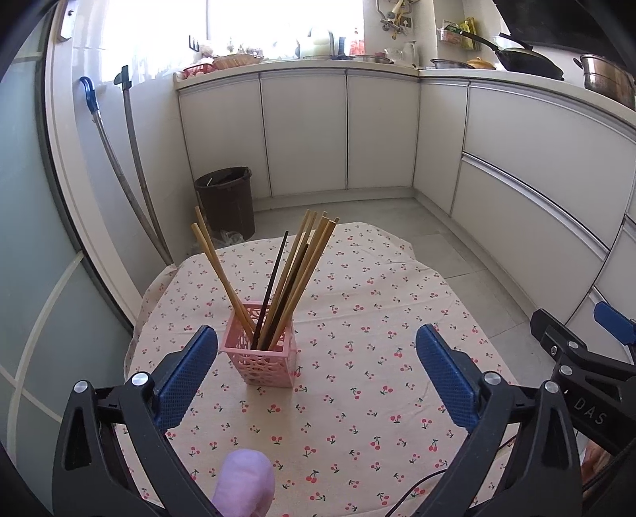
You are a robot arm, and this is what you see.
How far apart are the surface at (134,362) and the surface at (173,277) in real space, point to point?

about 0.254 m

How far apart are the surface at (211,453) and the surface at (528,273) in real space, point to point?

about 0.951 m

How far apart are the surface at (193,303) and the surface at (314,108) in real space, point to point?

about 1.001 m

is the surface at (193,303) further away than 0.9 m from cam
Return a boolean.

false

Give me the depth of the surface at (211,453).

about 0.217 m

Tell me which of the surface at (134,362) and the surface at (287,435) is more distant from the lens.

the surface at (134,362)

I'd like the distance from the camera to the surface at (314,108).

about 0.997 m

